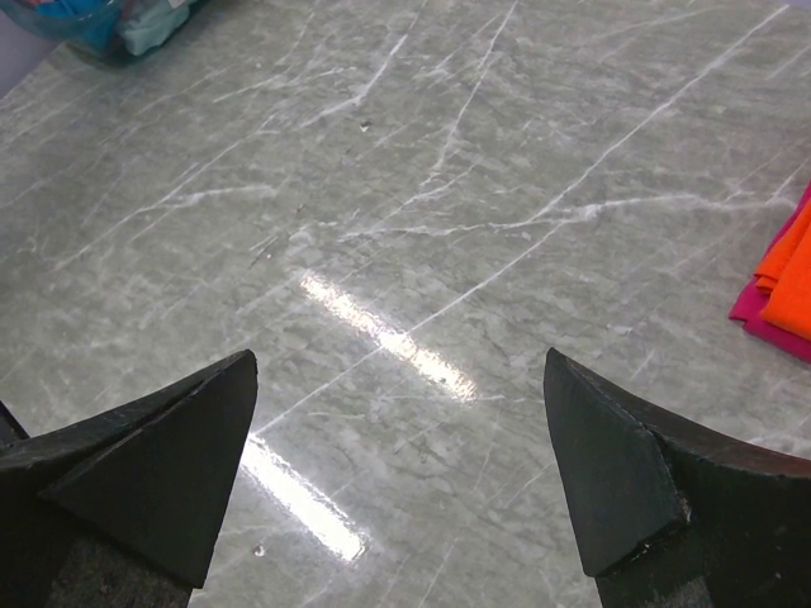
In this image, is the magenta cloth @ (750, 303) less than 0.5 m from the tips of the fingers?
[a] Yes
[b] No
a
